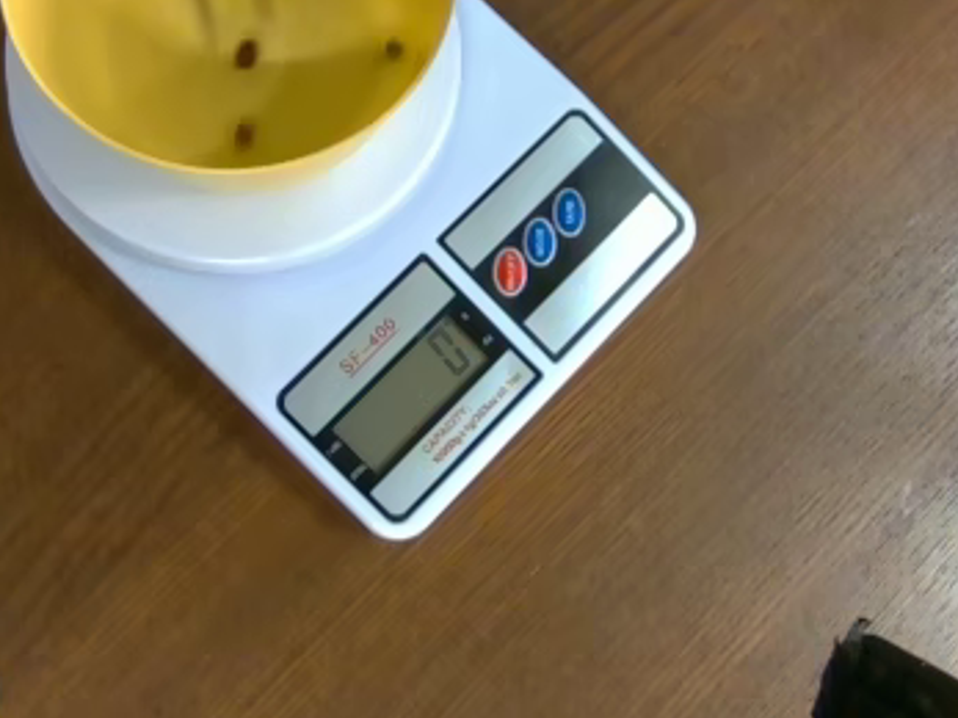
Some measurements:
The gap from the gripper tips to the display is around 0.194 m.
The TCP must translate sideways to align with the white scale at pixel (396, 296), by 0.007 m left.
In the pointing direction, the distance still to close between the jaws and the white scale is 0.195 m.
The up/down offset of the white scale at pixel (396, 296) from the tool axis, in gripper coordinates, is 0.037 m down.
